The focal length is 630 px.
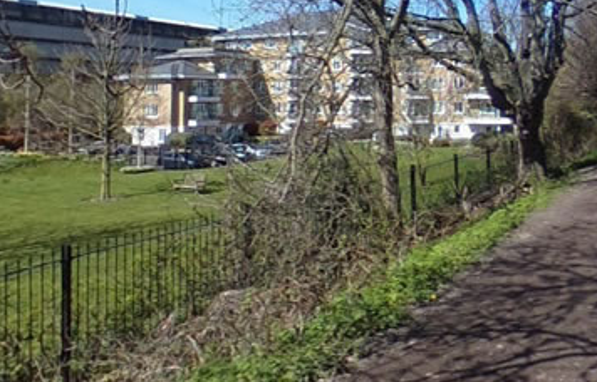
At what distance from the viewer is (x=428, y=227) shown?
1082 centimetres

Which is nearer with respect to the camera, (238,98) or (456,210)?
(456,210)

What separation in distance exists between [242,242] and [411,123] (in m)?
7.45

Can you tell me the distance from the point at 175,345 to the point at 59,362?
3.44ft

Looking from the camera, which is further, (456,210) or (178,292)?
(456,210)

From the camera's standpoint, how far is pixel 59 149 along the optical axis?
115 ft

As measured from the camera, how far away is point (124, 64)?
26077 mm

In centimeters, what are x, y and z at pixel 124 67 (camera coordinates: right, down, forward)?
(-691, -498, 2604)

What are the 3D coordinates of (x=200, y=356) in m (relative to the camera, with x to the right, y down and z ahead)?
(-0.83, 1.42, 5.73)

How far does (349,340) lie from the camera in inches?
211

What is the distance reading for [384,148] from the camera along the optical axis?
1022 cm

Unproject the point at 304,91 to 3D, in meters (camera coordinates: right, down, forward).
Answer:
(0.08, -1.31, 8.25)

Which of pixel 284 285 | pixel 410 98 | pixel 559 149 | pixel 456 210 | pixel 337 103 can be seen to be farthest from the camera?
pixel 559 149

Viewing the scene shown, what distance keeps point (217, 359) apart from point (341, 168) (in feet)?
13.2

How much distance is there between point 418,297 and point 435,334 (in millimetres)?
1009

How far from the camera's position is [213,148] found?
34.0 ft

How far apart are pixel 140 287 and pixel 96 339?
1.70m

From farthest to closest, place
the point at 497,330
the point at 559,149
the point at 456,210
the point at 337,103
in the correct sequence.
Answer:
the point at 559,149 → the point at 456,210 → the point at 337,103 → the point at 497,330

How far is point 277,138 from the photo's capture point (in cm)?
1056

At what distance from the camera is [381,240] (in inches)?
362

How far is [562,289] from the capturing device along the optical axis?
674 cm

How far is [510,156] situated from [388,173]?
8.30 meters

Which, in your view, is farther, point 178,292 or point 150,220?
point 150,220
